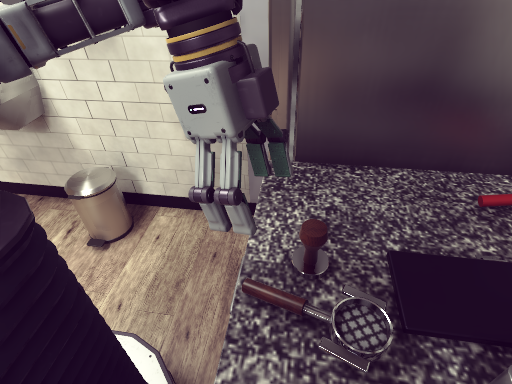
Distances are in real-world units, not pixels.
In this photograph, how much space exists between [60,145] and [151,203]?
607mm

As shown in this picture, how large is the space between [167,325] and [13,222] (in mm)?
1082

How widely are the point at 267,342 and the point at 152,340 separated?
110.4cm

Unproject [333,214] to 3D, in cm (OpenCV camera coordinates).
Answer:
(14.4, 4.2, 56.7)

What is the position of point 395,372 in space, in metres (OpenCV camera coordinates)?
(0.164, 0.212, 0.358)

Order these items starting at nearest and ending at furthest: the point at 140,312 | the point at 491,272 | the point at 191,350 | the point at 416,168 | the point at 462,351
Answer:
1. the point at 462,351
2. the point at 491,272
3. the point at 416,168
4. the point at 191,350
5. the point at 140,312

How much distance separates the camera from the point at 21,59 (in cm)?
46.9

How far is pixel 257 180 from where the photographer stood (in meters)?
1.70

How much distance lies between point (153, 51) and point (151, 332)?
1.23 metres

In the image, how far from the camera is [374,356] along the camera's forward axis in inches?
12.90

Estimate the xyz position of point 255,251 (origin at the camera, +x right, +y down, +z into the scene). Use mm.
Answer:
(-1, 99, 504)

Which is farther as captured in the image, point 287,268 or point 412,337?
point 287,268

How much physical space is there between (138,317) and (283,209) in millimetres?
1122

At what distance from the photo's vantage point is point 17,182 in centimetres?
203.2

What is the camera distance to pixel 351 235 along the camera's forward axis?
0.53m

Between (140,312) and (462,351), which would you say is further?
(140,312)

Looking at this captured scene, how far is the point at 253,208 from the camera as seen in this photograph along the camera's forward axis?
1.83 m

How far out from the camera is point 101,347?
1.990 feet

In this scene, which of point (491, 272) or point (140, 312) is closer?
point (491, 272)

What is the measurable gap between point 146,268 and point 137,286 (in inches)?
4.25

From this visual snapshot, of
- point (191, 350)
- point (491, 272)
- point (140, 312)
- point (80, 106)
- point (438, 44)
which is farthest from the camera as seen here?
point (80, 106)

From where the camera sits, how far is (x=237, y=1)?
0.25 m

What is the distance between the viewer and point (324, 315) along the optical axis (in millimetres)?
375
